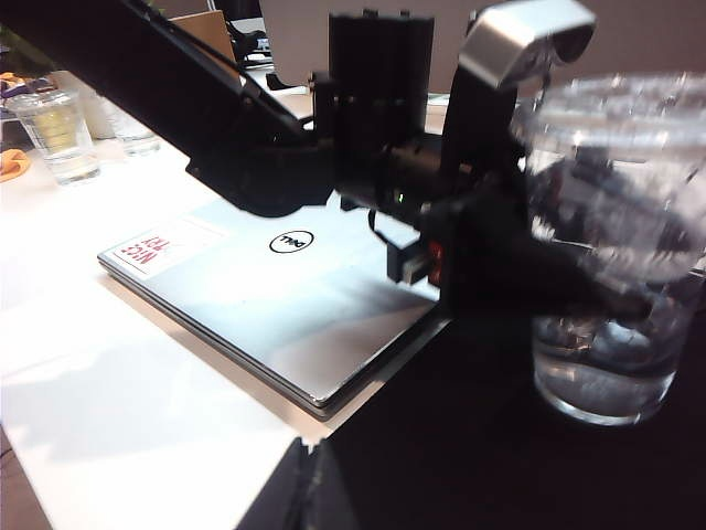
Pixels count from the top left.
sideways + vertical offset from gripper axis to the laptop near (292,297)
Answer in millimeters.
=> Left by 45 mm, down by 132 mm
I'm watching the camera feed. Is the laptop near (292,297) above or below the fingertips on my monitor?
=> Above
